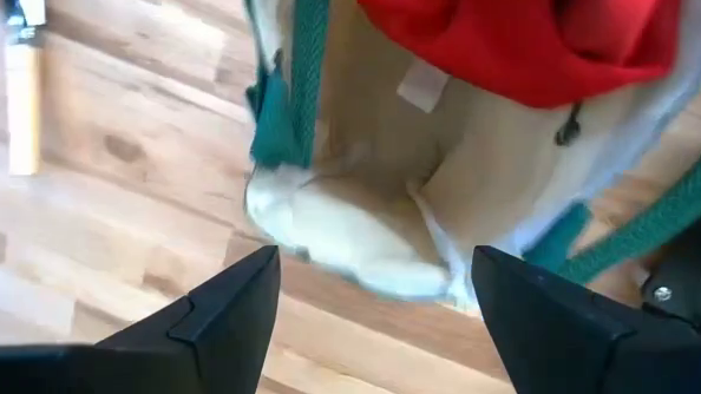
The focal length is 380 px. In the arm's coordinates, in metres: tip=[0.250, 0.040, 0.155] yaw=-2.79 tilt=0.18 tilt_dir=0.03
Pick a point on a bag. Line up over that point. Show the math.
Bag: pixel (399, 181)
Going straight down, the gripper lands at: (404, 151)
Offset right in the picture ≈ -0.002 m
Offset up in the picture ≈ -0.020 m
Picture right, in the arm's axes = (cos(yaw), sin(yaw)) = (cos(-2.79), sin(-2.79)) = (-0.939, -0.344)
Picture up, in the arm's axes = (-sin(yaw), cos(yaw)) = (0.344, -0.939)
Move = offset right * picture right + offset up * picture up = -0.002 * (-0.939, -0.344) + (-0.020) * (0.344, -0.939) = (-0.005, 0.019) m
Target = tip + move = (0.250, 0.040) + (-0.005, 0.019) = (0.245, 0.059) m
Distance to move = sqrt((-0.005)^2 + 0.019^2) = 0.01965 m
Lined up to begin with (within 0.02 m)? 0.01965 < 0.02, so yes
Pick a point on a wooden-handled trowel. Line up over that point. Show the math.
Wooden-handled trowel: pixel (21, 14)
Going straight down, the gripper lands at: (404, 151)
Offset right in the picture ≈ -0.269 m
Offset up in the picture ≈ 0.091 m
Picture right, in the arm's axes = (cos(yaw), sin(yaw)) = (cos(-2.79), sin(-2.79)) = (-0.939, -0.344)
Picture up, in the arm's axes = (-sin(yaw), cos(yaw)) = (0.344, -0.939)
Move = offset right * picture right + offset up * picture up = -0.269 * (-0.939, -0.344) + 0.091 * (0.344, -0.939) = (0.284, 0.007) m
Target = tip + move = (0.250, 0.040) + (0.284, 0.007) = (0.534, 0.047) m
Distance to move = sqrt(0.284^2 + 0.007^2) = 0.284 m
Lined up to begin with (within 0.02 m)? 0.284 >= 0.02, so no
